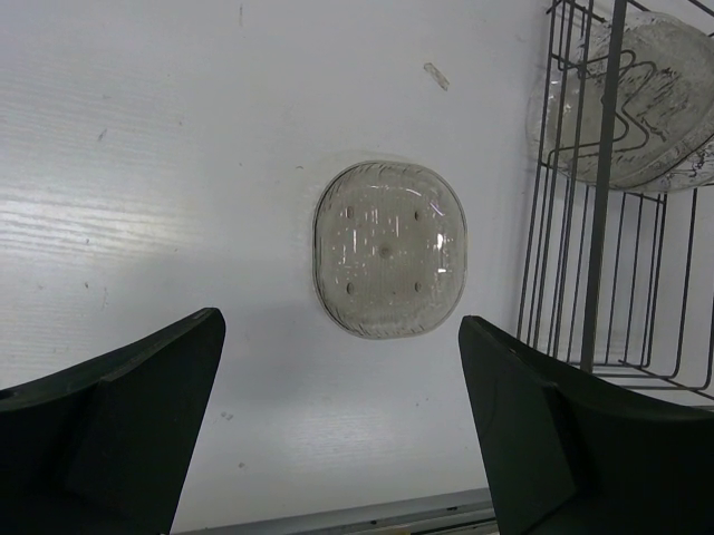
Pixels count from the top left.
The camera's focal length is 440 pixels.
Question: The surface at <85, 359> is how far from the camera?
Answer: 0.280 m.

Question: I'd like to know the distance between the surface at <85, 359> and the surface at <327, 81>.
Answer: 0.265 m.

Question: Could you estimate how much farther the surface at <673, 200> is from the camera than the surface at <558, 299>?
Answer: 0.087 m.

Question: From where the camera stands, is the surface at <694, 293> or the surface at <250, 49> closer?
Answer: The surface at <250, 49>.

